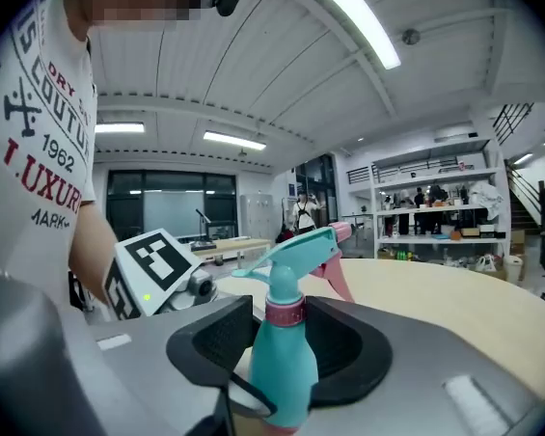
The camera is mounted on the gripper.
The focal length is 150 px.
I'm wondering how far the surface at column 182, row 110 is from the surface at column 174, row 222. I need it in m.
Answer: about 2.76 meters
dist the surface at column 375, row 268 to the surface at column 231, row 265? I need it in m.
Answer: about 3.28 meters
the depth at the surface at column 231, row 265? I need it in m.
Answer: about 3.31 meters
